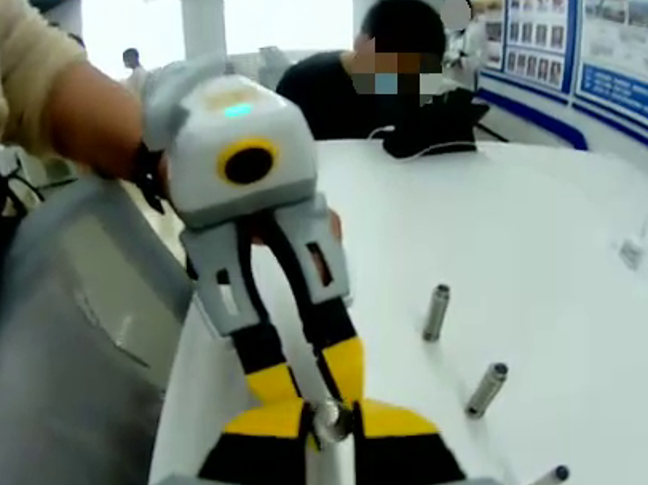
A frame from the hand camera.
* **proximity winner the spot at pixel (80, 335) vs the spot at pixel (428, 165):** The spot at pixel (80, 335)
* **line length the spot at pixel (71, 209) to the spot at pixel (460, 337):** 367 millimetres
* **closer one (the spot at pixel (460, 337), the spot at pixel (55, 364)):** The spot at pixel (55, 364)
* **the spot at pixel (90, 445) z distance from camera:** 175 millimetres
* **depth reading for the spot at pixel (454, 421):** 209 millimetres
* **viewer distance to the spot at pixel (71, 209):** 234 millimetres
